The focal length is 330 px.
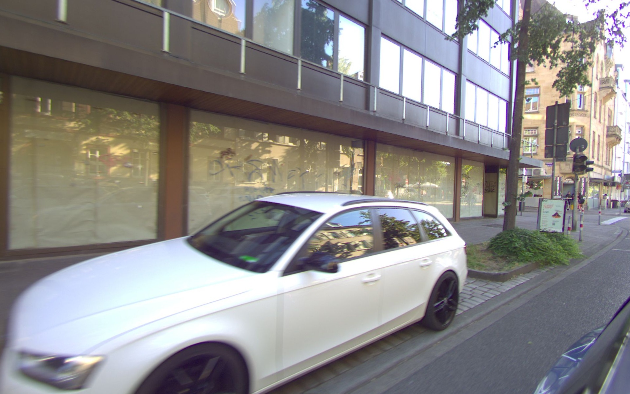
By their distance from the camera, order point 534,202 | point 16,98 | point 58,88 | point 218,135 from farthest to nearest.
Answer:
point 534,202
point 218,135
point 58,88
point 16,98

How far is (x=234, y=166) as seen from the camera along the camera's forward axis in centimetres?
737

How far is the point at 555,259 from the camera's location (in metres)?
6.98

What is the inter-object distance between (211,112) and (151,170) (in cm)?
171

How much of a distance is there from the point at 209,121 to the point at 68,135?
2484mm

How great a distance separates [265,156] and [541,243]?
6.37 metres

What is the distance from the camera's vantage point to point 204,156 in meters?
6.95

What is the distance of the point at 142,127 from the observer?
20.3 ft

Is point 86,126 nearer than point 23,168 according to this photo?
No

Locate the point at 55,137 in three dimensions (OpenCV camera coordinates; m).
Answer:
(-4.17, -0.87, 5.31)

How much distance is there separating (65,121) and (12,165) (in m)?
0.98

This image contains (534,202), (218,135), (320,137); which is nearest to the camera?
(218,135)

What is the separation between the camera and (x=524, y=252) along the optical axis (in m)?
6.81

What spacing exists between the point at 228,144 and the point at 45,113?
319 centimetres

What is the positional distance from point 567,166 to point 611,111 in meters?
14.1

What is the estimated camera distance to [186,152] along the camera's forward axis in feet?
21.8

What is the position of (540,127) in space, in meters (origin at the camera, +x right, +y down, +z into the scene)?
(22.16, -6.10, 31.39)

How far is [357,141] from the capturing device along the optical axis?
10.5m

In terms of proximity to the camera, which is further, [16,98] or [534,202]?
[534,202]

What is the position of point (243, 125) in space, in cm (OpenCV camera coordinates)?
(-155, -150, 752)

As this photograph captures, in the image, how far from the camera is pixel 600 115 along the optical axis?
33.5 m

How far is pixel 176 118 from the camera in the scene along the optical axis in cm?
648

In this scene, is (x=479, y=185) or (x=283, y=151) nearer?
(x=283, y=151)
